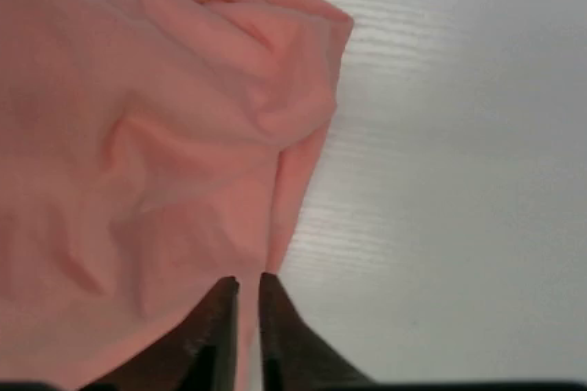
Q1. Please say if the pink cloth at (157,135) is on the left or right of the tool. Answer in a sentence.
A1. From the hand's current position, the pink cloth is to the left.

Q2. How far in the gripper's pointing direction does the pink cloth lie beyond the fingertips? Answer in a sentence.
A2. In the gripper's forward direction, the gap from the tips to the pink cloth measures 68 mm.

